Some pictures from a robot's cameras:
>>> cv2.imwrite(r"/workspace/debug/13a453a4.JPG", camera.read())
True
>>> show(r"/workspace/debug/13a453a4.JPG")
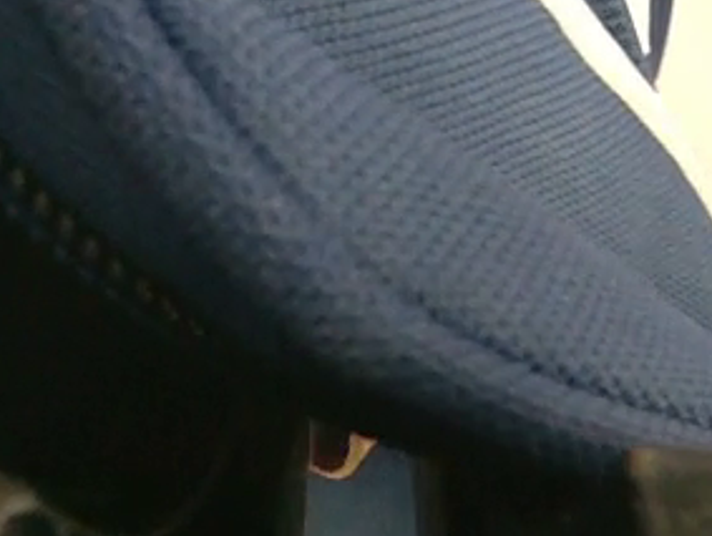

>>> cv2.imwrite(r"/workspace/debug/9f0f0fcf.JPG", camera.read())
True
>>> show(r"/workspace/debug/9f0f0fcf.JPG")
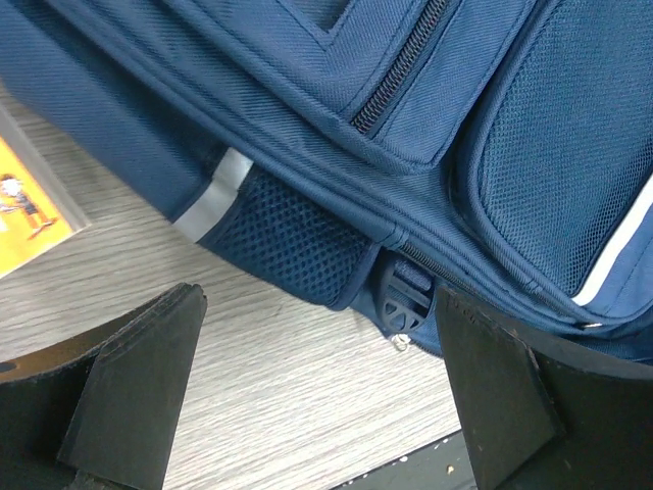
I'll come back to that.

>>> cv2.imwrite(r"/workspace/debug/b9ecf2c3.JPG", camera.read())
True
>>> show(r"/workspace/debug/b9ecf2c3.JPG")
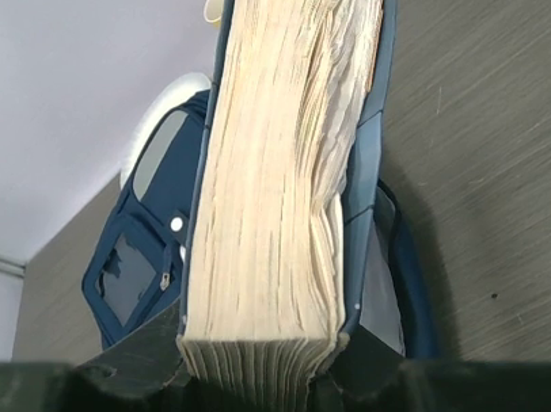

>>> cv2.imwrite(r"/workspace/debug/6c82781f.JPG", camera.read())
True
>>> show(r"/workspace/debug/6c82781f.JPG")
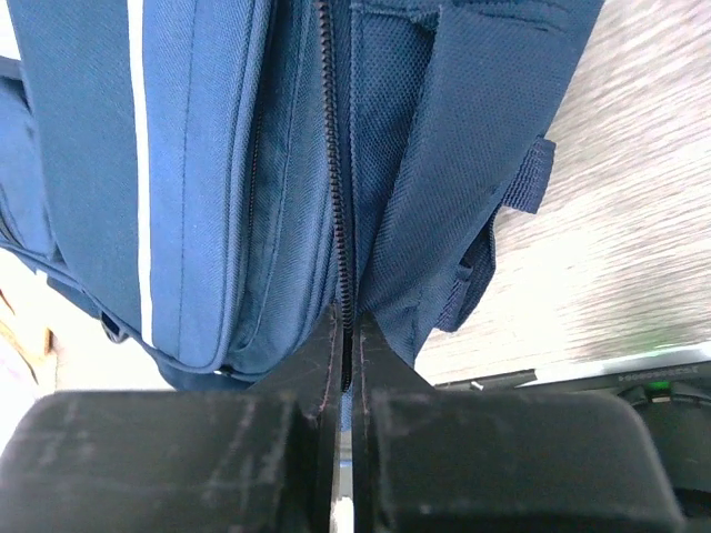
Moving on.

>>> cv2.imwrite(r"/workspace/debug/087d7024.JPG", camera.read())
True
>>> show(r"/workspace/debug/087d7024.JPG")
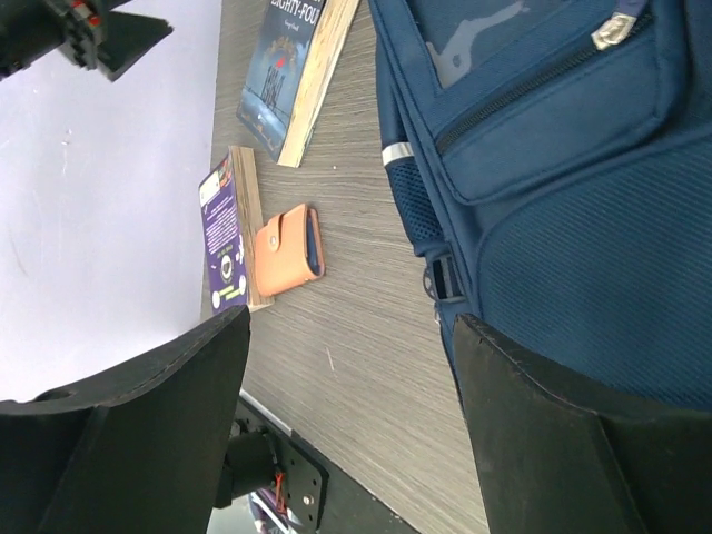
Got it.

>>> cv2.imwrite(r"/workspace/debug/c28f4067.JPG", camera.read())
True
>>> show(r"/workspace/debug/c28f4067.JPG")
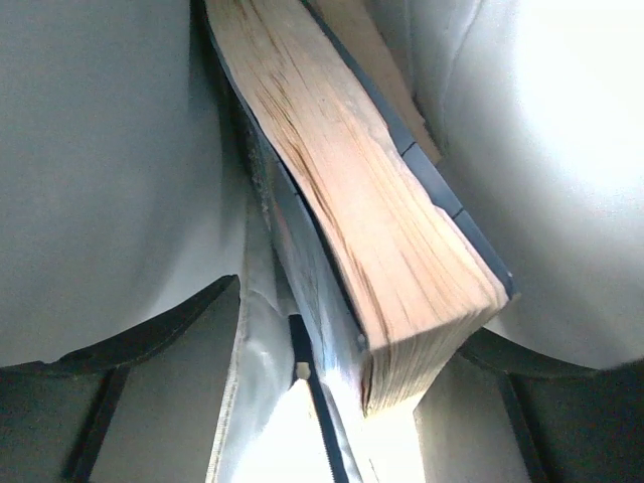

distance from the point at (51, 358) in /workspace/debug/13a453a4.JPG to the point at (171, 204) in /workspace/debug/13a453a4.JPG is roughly 20 mm
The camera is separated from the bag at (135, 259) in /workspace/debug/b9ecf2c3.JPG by 576 mm.
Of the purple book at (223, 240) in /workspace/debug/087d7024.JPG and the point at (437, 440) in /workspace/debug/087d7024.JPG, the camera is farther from the purple book at (223, 240) in /workspace/debug/087d7024.JPG.
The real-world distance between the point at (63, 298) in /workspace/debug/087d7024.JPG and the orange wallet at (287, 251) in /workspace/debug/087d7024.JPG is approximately 367 mm.
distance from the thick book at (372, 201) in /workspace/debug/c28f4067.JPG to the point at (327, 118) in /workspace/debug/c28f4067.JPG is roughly 27 mm
